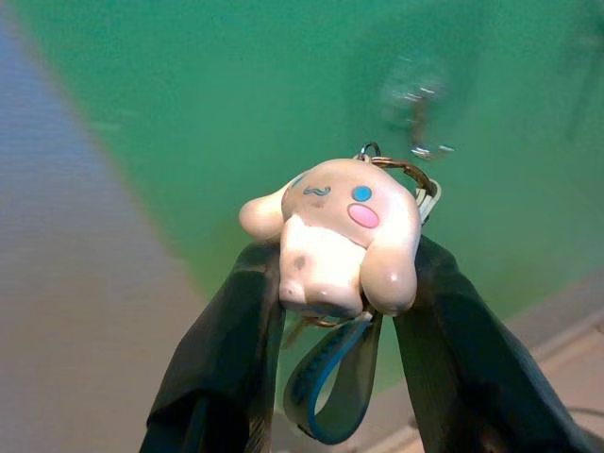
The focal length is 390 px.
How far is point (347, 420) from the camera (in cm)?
8.9
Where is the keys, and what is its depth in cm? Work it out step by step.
Location: (335, 236)
Edge pixels: (323, 162), (381, 313)
Size in the image = √((381 − 323)² + (313 − 162)²) = 162 px
Real size ≈ 3.7 cm
Depth = focal length × real size / size in the image = 390 × 3.7 / 162 = 8.9 cm
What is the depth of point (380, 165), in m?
0.107
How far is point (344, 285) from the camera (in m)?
0.079
